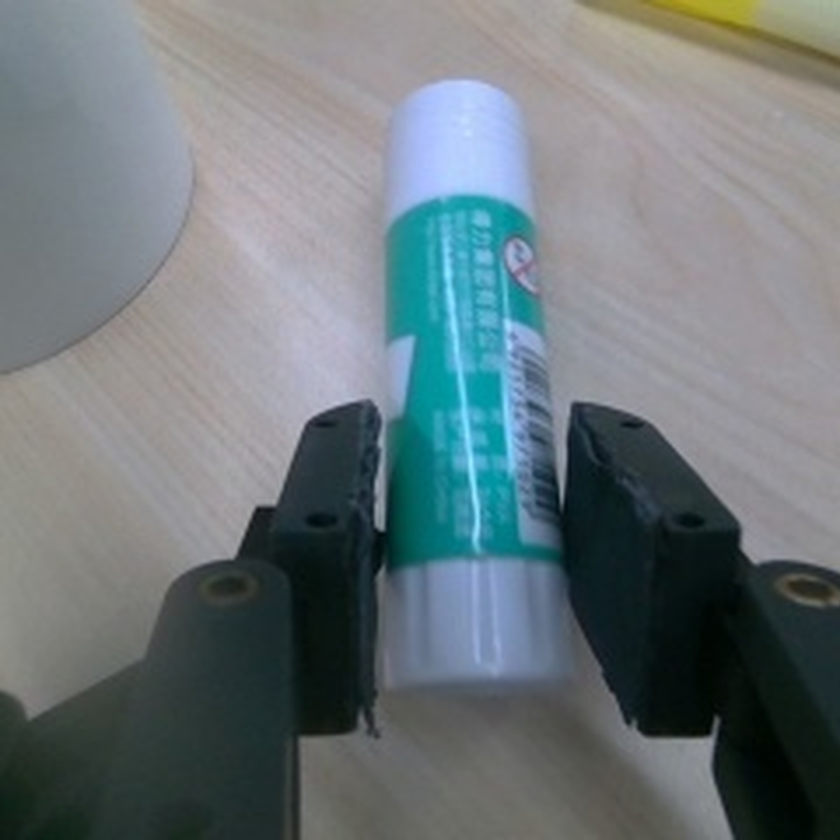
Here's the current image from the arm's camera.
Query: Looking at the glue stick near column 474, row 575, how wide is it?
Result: 2.0 cm
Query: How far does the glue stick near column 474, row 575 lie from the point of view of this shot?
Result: 8.6 cm
